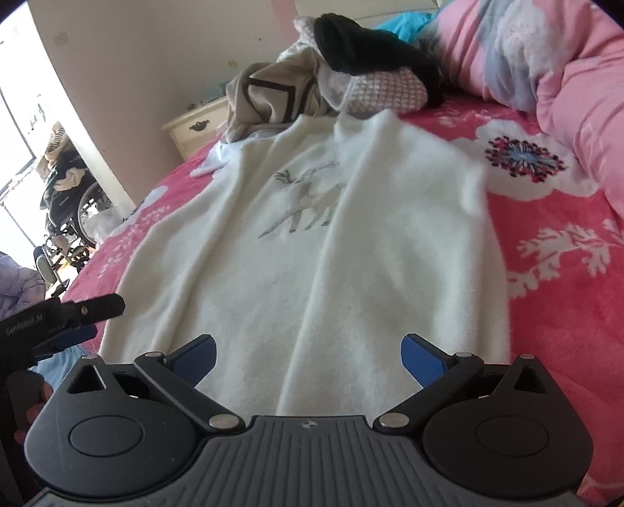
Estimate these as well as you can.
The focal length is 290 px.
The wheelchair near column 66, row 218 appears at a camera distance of 4.5 feet.
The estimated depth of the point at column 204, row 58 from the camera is 4.4 feet.
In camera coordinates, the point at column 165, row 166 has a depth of 5.0 feet.
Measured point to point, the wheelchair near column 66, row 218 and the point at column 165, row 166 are 2.6 feet apart.
